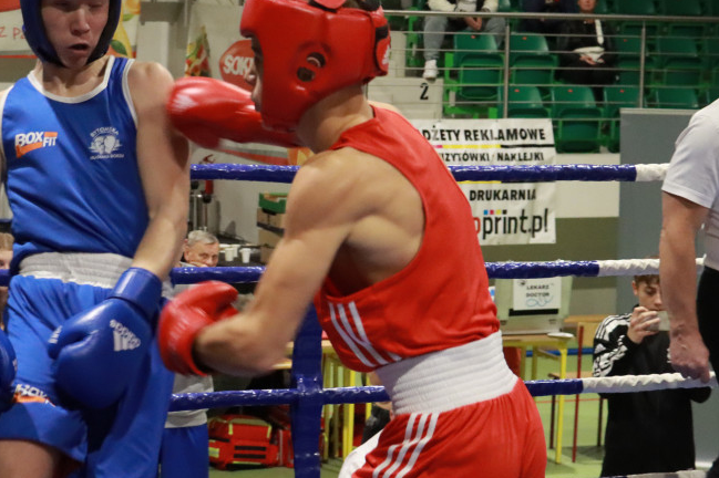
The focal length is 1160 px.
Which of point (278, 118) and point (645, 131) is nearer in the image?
point (278, 118)

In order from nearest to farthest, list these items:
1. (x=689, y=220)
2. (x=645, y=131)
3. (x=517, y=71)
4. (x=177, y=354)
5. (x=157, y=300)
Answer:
(x=177, y=354)
(x=157, y=300)
(x=689, y=220)
(x=645, y=131)
(x=517, y=71)

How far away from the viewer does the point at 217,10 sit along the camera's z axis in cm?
960

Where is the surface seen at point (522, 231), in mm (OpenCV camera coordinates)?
(1184, -52, 8466)

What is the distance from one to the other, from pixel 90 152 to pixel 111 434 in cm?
52

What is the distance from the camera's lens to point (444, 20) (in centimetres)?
960

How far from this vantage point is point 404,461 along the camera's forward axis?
177cm

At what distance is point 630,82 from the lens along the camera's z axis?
35.2ft

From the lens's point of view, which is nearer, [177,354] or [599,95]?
[177,354]

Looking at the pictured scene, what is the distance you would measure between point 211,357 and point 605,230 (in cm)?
871

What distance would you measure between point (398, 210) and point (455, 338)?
225 mm

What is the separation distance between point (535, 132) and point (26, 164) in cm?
692

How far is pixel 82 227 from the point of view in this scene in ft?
7.04

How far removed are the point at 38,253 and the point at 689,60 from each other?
9311 mm

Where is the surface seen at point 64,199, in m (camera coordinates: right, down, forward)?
(-0.55, -0.07, 2.14)

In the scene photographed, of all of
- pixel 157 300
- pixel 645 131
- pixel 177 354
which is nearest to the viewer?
pixel 177 354

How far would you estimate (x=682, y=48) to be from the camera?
1042 centimetres

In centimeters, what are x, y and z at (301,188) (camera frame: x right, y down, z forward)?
(-9, -7, 171)

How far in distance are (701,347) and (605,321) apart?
6.71 ft

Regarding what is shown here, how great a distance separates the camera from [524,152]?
344 inches

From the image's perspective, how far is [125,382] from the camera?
203 cm

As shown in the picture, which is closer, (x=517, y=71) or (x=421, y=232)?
(x=421, y=232)

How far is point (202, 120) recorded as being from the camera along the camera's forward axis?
7.07 ft
